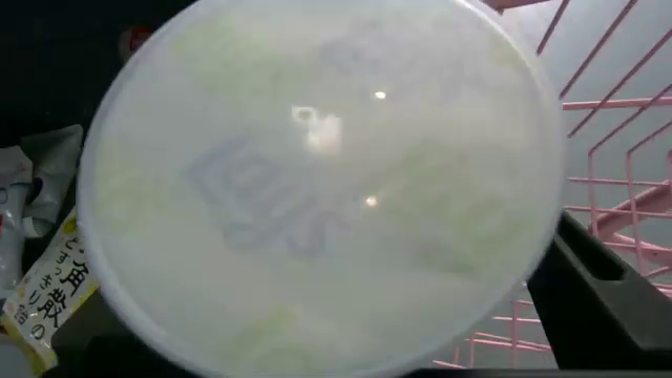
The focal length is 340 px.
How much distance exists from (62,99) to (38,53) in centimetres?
9.2

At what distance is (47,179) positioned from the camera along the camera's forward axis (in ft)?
1.641

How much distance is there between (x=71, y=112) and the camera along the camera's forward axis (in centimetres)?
50.0

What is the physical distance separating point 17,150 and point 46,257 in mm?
176

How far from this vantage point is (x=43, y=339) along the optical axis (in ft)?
1.266

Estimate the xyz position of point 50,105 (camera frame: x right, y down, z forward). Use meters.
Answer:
(-0.406, -0.121, 0.488)

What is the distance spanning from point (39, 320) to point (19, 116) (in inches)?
12.59

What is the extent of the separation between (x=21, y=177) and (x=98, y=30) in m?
0.276

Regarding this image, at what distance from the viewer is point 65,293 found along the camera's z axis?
40.1cm

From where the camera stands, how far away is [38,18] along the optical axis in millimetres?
346

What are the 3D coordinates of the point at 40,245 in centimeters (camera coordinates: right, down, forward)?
(-40.4, 7.5, 47.0)

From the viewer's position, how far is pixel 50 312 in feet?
1.300

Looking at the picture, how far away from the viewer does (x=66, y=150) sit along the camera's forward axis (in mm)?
523

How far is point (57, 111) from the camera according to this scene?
0.501 meters

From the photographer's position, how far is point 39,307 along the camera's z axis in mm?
404

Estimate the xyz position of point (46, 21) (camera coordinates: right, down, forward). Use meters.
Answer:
(-0.293, -0.171, 0.348)
